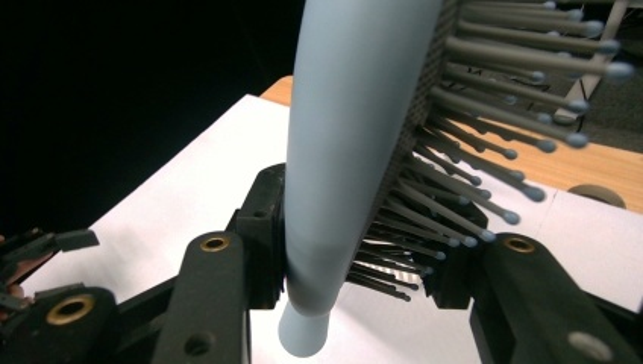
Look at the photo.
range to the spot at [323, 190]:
6 centimetres
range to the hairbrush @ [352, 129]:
5 centimetres
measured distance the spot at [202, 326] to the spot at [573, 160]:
44 centimetres
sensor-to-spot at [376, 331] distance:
29 centimetres
